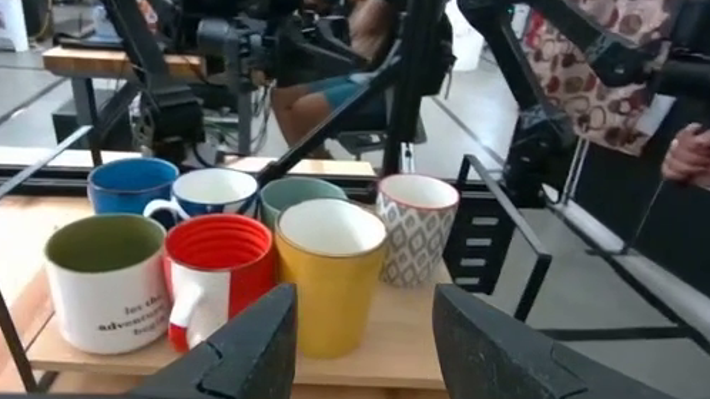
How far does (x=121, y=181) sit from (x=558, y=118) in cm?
67.5

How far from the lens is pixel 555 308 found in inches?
80.21

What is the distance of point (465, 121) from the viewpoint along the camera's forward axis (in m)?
4.08

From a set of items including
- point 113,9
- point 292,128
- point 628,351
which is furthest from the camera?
point 292,128

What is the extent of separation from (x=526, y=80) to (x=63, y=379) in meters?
0.77

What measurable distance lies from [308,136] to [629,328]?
6.104 feet

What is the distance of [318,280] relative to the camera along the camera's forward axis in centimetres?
35.4

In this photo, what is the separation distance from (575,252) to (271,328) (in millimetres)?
2732

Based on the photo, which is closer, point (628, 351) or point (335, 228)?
point (335, 228)

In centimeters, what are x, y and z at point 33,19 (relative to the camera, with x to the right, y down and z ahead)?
(-370.4, -207.9, 518.3)

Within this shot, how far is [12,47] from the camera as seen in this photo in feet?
15.76

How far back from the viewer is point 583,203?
9.586 ft

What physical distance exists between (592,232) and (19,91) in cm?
459.7

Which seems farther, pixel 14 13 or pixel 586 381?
pixel 14 13

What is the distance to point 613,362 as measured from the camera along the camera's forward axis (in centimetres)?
177.0

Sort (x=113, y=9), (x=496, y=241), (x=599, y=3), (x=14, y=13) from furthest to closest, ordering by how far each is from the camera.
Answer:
(x=14, y=13), (x=599, y=3), (x=496, y=241), (x=113, y=9)

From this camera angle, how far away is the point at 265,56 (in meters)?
0.46

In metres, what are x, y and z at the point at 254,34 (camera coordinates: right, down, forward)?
(-0.101, -0.163, 0.463)

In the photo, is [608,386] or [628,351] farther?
[628,351]

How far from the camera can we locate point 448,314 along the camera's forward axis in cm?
9.5

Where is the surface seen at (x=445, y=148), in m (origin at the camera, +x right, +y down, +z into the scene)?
(0.681, -0.380, 3.581)

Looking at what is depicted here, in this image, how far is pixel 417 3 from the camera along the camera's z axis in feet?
2.15

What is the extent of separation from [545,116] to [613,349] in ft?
4.77
